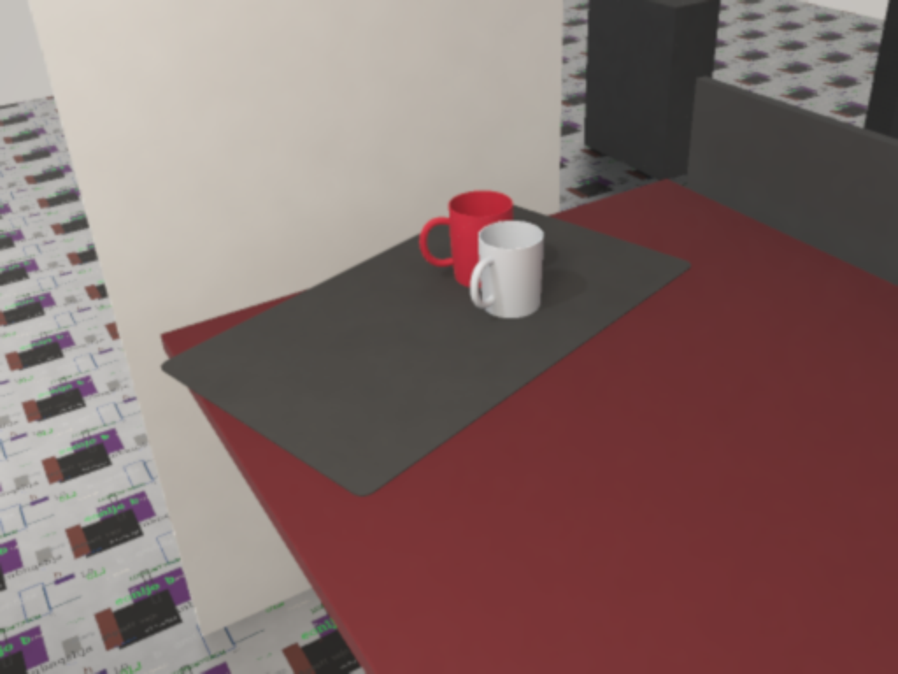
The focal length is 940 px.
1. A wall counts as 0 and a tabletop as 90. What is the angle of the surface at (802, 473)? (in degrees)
90°
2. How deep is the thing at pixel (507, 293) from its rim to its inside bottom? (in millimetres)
95 mm
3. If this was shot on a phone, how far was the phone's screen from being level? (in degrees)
58°
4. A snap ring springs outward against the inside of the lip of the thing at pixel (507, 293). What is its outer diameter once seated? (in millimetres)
77 mm
